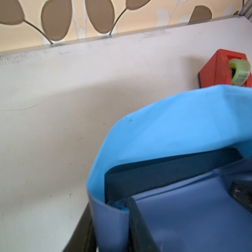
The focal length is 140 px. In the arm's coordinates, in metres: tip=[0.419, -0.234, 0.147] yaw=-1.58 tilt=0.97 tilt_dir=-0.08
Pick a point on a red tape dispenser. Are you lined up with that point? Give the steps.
Red tape dispenser: at (225, 70)
Going straight down, the gripper lands at: (101, 208)
Offset right in the image ≈ 0.221 m
Offset up in the image ≈ 0.210 m
Image right, in the arm's axes = (cos(yaw), sin(yaw)) = (cos(-1.58), sin(-1.58)) = (-0.009, -1.000)
Image up, in the arm's axes = (-sin(yaw), cos(yaw)) = (1.000, -0.009)
Move = offset right · image right + offset up · image up = 0.221 · (-0.009, -1.000) + 0.210 · (1.000, -0.009) = (0.208, -0.223) m
New position = tip + move = (0.419, -0.234) + (0.208, -0.223) = (0.627, -0.457) m
Length of the move = √(0.208² + (-0.223)²) = 0.305 m
Lined up (within 0.02 m)? 0.305 ≥ 0.02, so no
